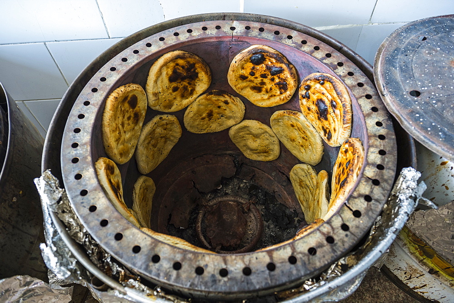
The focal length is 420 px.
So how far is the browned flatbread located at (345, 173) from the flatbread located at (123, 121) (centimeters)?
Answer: 44.7
